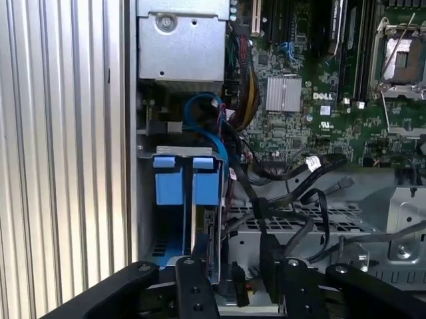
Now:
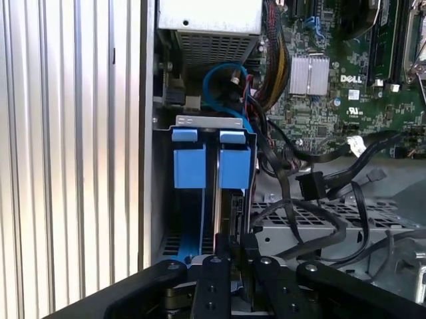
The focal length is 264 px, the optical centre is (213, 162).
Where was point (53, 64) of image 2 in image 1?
[55, 85]
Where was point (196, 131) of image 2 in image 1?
[173, 158]
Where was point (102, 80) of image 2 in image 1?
[98, 98]
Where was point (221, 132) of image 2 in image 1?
[194, 159]
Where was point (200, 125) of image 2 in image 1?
[176, 153]
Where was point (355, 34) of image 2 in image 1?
[322, 59]
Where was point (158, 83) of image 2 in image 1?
[142, 117]
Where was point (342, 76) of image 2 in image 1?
[314, 94]
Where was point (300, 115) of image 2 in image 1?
[276, 130]
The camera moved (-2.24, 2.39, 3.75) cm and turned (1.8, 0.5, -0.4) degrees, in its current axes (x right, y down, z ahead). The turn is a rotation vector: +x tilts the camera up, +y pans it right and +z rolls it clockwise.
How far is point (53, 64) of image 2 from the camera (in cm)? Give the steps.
Match in image 1: (55, 85)
Lens distortion: small
With the camera's turn undone = (55, 85) rotated by (-1.8, -0.5, 0.4) degrees = (54, 92)
Parallax in y = 92 - 64 = 28 px
Pixels from centre = 92 - 162 = -70 px
Depth = (focal length · move down - pixels from centre · move ahead) / parallax = (264 · 2.39 - (-70) · 3.75) / 28 = (630.96 - (-262.5)) / 28 = 893.46 / 28 = 31.9 cm
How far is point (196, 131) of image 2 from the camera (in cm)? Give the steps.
Match in image 1: (173, 158)
Lens distortion: small
With the camera's turn undone = (173, 158) rotated by (-1.8, -0.5, 0.4) degrees = (171, 166)
Parallax in y = 166 - 131 = 35 px
Pixels from centre = 166 - 162 = 4 px
Depth = (focal length · move down - pixels from centre · move ahead) / parallax = (264 · 2.39 - 4 · 3.75) / 35 = (630.96 - 15) / 35 = 615.96 / 35 = 17.6 cm
